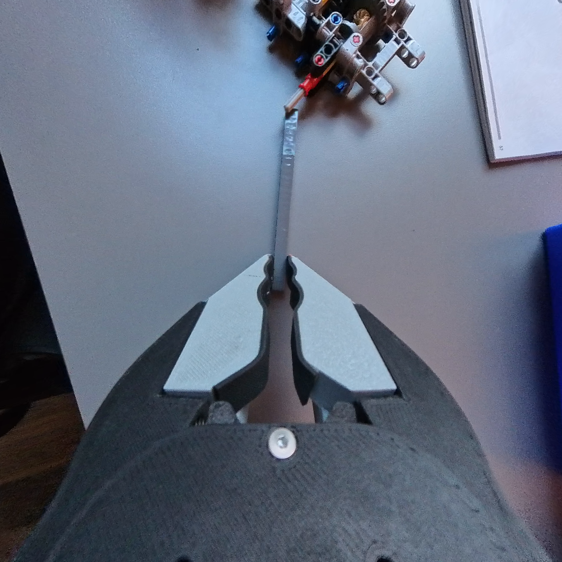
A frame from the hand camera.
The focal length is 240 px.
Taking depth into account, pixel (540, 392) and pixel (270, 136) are 267 mm apart.
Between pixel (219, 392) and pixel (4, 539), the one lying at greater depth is pixel (4, 539).
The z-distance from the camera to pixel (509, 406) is 171 mm.
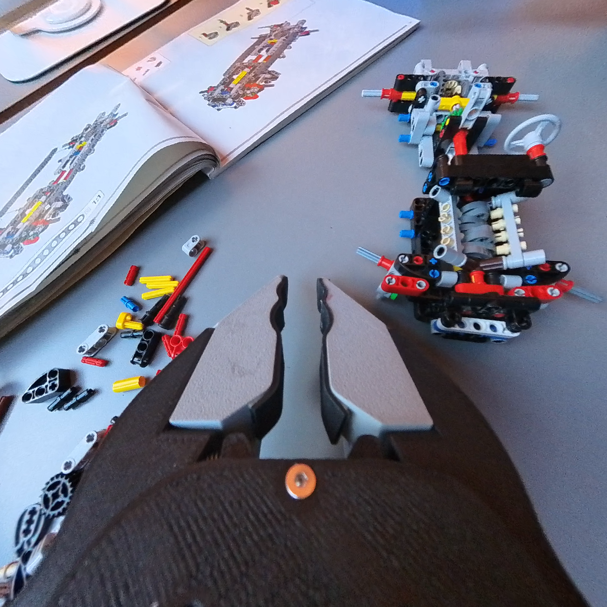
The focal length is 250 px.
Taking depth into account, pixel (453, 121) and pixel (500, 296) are 126 mm apart.
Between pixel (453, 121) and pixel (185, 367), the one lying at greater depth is pixel (453, 121).
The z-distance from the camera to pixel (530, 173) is 130 mm.
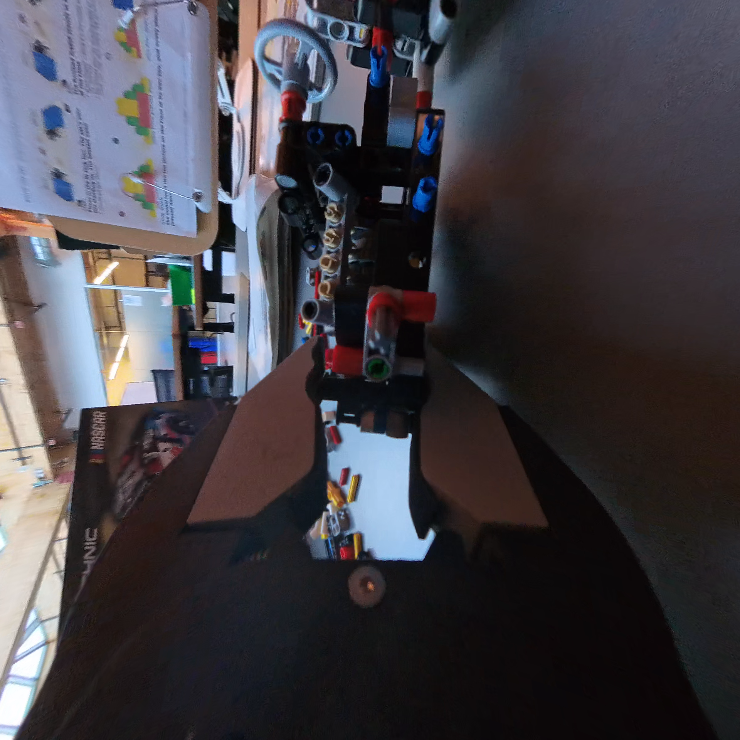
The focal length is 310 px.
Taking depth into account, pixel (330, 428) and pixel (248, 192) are 339 mm apart.
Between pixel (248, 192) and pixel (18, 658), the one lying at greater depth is pixel (18, 658).
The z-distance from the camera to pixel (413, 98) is 99 mm.
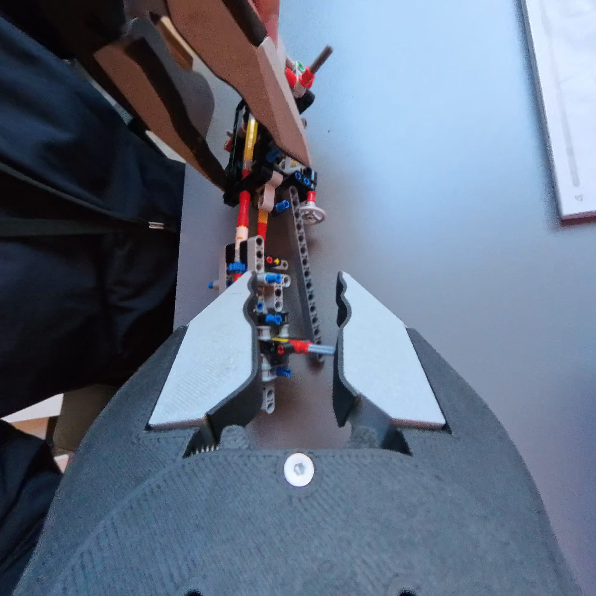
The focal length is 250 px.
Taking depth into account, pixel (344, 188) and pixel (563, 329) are 154 mm apart.
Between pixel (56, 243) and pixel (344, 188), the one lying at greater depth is pixel (56, 243).
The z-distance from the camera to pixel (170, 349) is 83 mm.
